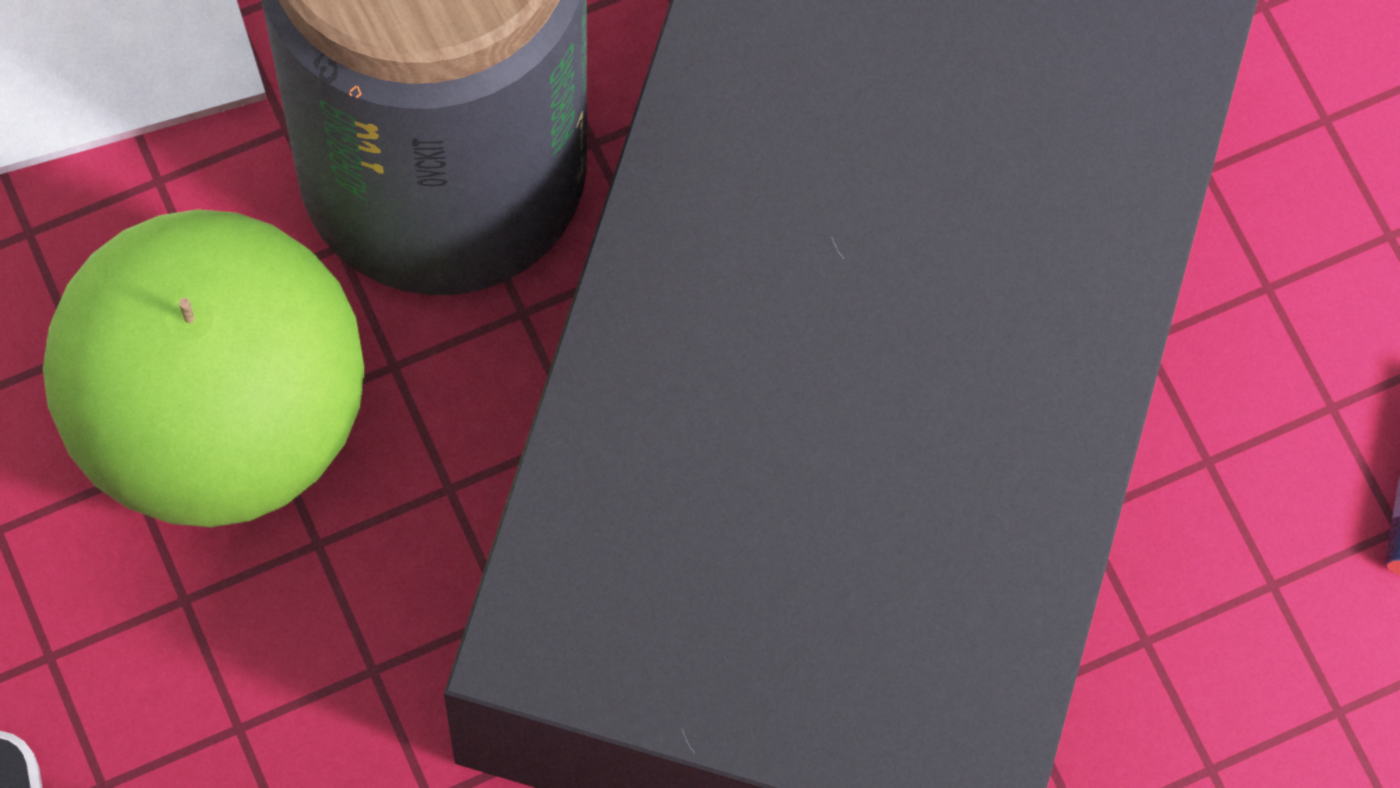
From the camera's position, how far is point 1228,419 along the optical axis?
0.907 meters

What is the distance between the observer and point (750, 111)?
85.5 cm

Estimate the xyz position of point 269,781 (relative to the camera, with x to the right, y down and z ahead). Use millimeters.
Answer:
(-104, 93, 870)

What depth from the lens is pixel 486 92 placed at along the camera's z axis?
0.797 m

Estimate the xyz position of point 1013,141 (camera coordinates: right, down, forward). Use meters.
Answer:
(0.074, -0.060, 0.854)

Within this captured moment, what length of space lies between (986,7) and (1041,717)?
174mm

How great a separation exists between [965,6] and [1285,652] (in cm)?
17.7

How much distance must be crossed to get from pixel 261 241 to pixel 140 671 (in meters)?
0.112

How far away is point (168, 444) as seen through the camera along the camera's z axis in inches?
32.86

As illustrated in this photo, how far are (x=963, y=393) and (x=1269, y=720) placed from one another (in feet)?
0.401

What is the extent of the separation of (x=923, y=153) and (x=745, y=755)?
15.1 centimetres

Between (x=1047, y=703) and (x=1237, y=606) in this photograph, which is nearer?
(x=1047, y=703)

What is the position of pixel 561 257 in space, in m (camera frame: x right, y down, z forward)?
(-0.035, -0.035, 0.917)

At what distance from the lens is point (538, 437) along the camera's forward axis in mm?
827

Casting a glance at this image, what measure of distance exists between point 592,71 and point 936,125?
0.117 metres

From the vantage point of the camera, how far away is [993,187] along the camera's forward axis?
85.0 cm

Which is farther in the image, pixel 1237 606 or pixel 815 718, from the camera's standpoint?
pixel 1237 606

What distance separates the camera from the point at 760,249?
84.3 cm

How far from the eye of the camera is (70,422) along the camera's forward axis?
2.774 ft

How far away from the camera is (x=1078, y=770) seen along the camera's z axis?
0.877m
